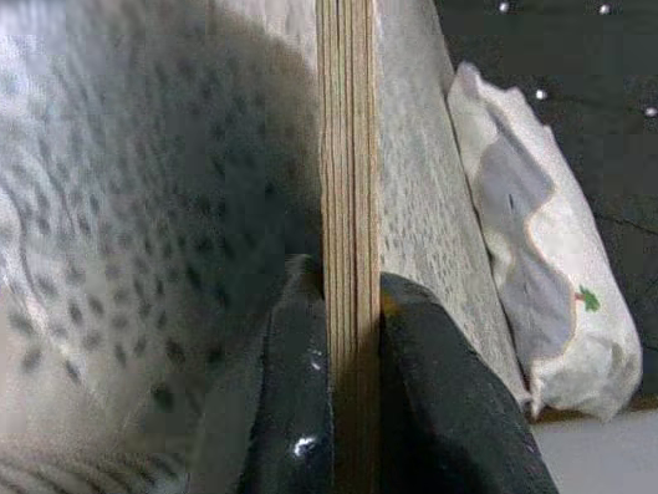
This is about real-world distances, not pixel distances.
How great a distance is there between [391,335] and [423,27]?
0.87m

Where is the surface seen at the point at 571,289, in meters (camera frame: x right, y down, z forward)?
(0.380, 0.067, 0.803)

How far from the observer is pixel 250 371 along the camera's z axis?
6.6 centimetres

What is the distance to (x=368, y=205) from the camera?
0.250ft

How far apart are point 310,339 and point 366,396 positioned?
0.01 m

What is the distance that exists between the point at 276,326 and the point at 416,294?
24mm

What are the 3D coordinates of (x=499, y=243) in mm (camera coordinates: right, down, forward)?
(284, -6, 853)

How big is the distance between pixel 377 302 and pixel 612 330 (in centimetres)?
86.1

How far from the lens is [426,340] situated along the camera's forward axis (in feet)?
0.23

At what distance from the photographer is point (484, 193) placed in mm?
870

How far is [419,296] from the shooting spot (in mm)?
81

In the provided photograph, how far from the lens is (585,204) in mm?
859

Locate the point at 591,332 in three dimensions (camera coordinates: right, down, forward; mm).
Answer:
(404, 132, 788)

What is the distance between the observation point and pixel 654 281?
923mm

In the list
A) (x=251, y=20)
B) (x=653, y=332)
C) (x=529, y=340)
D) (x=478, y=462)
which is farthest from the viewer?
(x=653, y=332)

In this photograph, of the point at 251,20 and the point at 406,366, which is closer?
the point at 406,366

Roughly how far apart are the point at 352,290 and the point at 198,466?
0.104 ft

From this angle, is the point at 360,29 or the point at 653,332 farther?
the point at 653,332

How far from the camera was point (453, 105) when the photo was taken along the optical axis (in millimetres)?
911

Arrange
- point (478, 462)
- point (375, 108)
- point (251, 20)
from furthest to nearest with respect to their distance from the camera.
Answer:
1. point (251, 20)
2. point (375, 108)
3. point (478, 462)

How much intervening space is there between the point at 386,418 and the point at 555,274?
0.82m

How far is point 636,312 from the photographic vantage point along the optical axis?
0.93 meters
